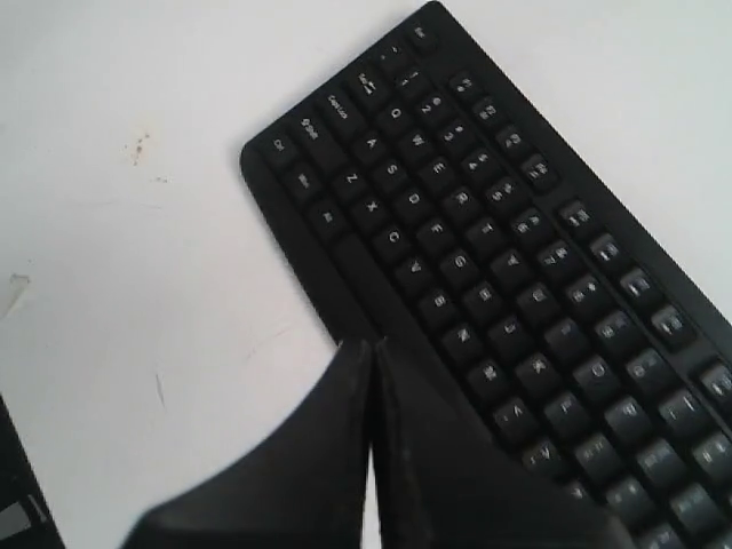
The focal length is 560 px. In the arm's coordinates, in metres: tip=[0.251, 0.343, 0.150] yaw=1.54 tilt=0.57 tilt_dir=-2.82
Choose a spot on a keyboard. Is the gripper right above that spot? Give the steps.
Keyboard: at (438, 223)
Where the gripper would land: (429, 381)
Gap right in the picture ~ 0.006 m
Gap up in the picture ~ 0.073 m
Picture right, in the arm's axes = (cos(yaw), sin(yaw)) = (cos(1.54), sin(1.54)) = (0.031, 1.000)
Picture up, in the arm's axes = (-sin(yaw), cos(yaw)) = (-1.000, 0.031)
Move = gap right * picture right + gap up * picture up = 0.006 * (0.031, 1.000) + 0.073 * (-1.000, 0.031) = (-0.073, 0.008) m
Target = tip + move = (0.251, 0.343) + (-0.073, 0.008) = (0.178, 0.351) m
Length of the move = sqrt((-0.073)**2 + 0.008**2) = 0.073 m
Lined up (within 0.02 m)? 0.073 >= 0.02, so no
